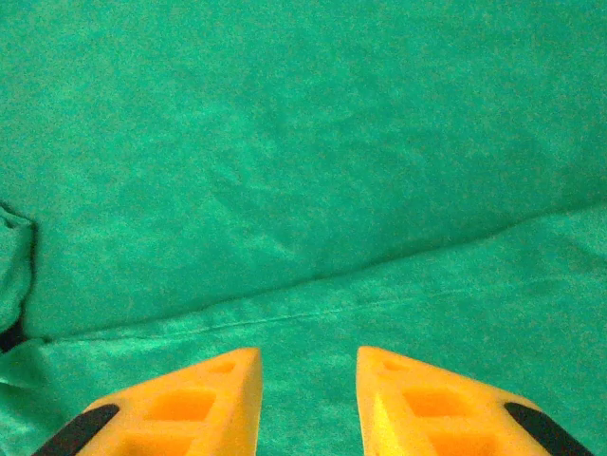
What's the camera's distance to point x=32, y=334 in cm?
23.8

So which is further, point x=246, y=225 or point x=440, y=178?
point x=246, y=225

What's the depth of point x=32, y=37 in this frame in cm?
22.8

